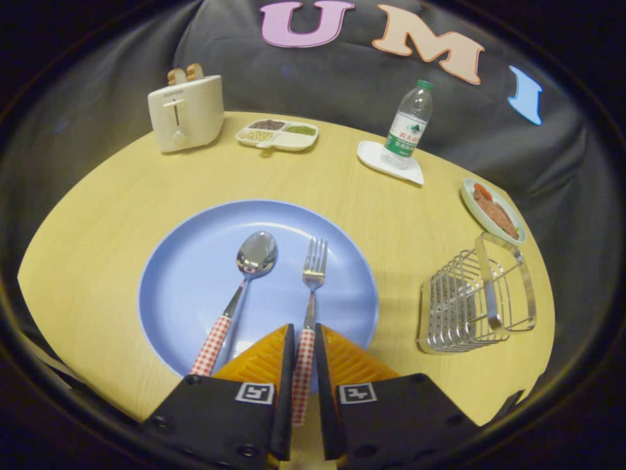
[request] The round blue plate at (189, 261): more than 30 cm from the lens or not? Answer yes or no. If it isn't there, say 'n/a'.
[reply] no
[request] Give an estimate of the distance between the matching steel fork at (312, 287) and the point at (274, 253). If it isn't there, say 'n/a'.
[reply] 5.3 cm
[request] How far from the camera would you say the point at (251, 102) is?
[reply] 58.2 cm
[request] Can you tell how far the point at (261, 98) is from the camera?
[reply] 56.7 cm
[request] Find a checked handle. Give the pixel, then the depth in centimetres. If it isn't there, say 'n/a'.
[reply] (241, 287), 17.7 cm
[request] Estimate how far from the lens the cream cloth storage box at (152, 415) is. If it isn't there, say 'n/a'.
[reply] n/a
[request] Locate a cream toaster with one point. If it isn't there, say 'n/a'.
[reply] (186, 114)
